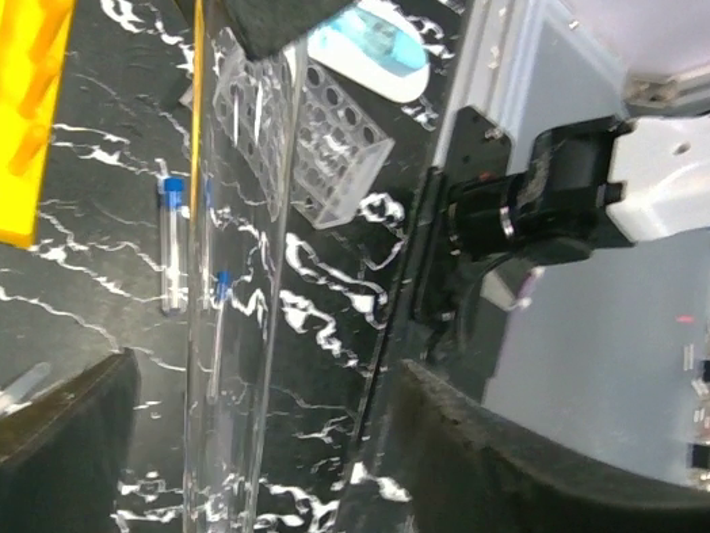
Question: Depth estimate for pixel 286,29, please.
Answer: Roughly 0.078m.

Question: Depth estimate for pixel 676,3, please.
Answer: Roughly 0.636m.

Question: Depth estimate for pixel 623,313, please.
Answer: Roughly 0.688m.

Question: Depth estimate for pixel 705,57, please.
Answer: Roughly 0.696m.

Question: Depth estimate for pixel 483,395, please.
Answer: Roughly 0.528m.

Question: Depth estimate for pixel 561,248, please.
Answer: Roughly 0.426m.

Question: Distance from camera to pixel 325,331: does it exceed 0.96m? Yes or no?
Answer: no

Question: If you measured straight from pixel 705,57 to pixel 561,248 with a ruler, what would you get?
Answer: ~0.414m

